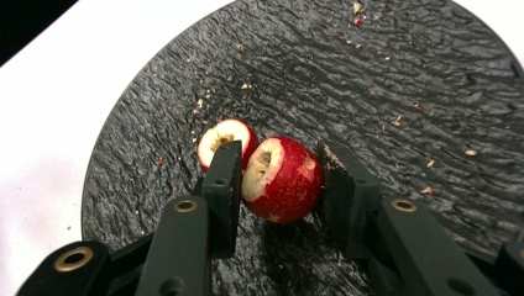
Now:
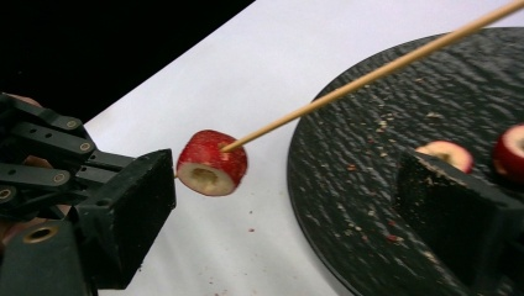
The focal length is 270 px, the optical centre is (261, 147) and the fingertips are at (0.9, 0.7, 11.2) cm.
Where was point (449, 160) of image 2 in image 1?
[233, 140]
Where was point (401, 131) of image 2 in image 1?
[216, 109]
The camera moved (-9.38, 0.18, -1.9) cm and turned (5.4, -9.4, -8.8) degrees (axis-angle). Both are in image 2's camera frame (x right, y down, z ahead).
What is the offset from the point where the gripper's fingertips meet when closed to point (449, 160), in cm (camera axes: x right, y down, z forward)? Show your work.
In image 1: (233, 140)
Lens distortion: small
With the camera's turn undone = (233, 140) rotated by (-5.4, 9.4, 8.8) degrees = (277, 165)
Shift in x = 277 - 449 = -172 px
Pixels from centre = 277 - 261 = 16 px
Depth = (focal length · move right - pixels from centre · move ahead) / shift = (270 · (-9.38) - 16 · (-1.9)) / (-172) = (-2532.6 - (-30.4)) / (-172) = -2502.2 / (-172) = 14.5 cm
Right of the camera = (x - centre x) · depth / focal length = (449 - 261) · 14.5 / 270 = 10.1 cm
Down from the camera = (y - centre y) · depth / focal length = (160 - 147) · 14.5 / 270 = 0.7 cm
From the fingertips = (right, down, depth) - fingertips = (10.1, 0.7, 14.5) - (0.9, 0.7, 11.2) = (9.2, 0.0, 3.3) cm
Between the fingers? no
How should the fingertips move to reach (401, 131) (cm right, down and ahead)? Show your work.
In image 1: (216, 109)
Lens distortion: small
With the camera's turn undone = (216, 109) rotated by (-5.4, 9.4, 8.8) degrees = (265, 132)
Shift in x = 265 - 401 = -136 px
Pixels from centre = 265 - 261 = 4 px
Depth = (focal length · move right - pixels from centre · move ahead) / shift = (270 · (-9.38) - 4 · (-1.9)) / (-136) = (-2532.6 - (-7.6)) / (-136) = -2525 / (-136) = 18.6 cm
Right of the camera = (x - centre x) · depth / focal length = (401 - 261) · 18.6 / 270 = 9.6 cm
Down from the camera = (y - centre y) · depth / focal length = (131 - 147) · 18.6 / 270 = -1.1 cm
From the fingertips = (right, down, depth) - fingertips = (9.6, -1.1, 18.6) - (0.9, 0.7, 11.2) = (8.7, -1.8, 7.4) cm
Between the fingers? no
